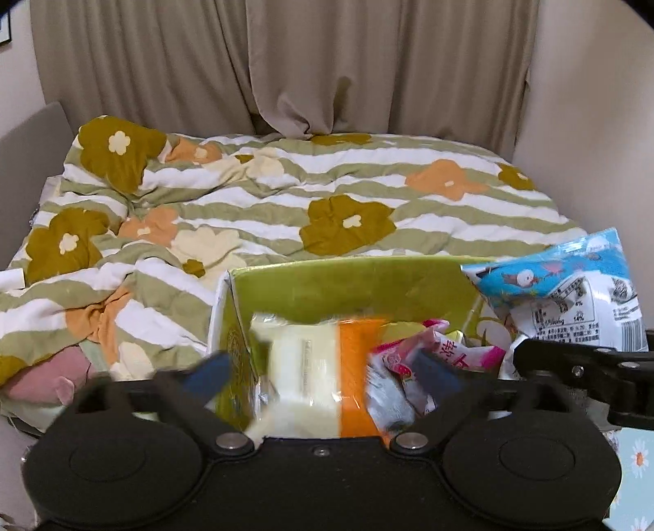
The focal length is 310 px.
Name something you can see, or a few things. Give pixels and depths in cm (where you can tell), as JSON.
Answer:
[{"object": "green cardboard box", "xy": [360, 286], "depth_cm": 25.4}, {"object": "cream-and-orange puffed foil snack bag", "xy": [323, 376]}]

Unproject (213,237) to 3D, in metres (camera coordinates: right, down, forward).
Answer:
(-0.251, -0.108, 0.667)

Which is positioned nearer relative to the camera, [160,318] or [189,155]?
[160,318]

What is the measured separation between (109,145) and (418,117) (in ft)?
3.945

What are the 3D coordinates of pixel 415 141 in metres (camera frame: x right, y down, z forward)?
(0.360, -0.552, 1.050)

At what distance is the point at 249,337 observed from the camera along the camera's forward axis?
25.1 cm

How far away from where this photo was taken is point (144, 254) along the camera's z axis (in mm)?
579

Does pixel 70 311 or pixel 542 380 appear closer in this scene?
pixel 542 380

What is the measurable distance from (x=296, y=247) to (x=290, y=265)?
46.9 centimetres

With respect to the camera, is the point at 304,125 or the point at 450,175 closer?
the point at 450,175

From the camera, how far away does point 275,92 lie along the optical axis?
0.956 metres

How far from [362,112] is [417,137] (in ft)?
0.804

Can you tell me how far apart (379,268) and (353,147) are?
81.8 centimetres

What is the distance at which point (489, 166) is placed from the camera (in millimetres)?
959

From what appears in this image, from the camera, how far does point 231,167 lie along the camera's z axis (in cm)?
82.9

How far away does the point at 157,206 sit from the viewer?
30.71 inches

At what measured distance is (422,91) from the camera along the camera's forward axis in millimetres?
1053

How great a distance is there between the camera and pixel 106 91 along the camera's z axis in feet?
2.660
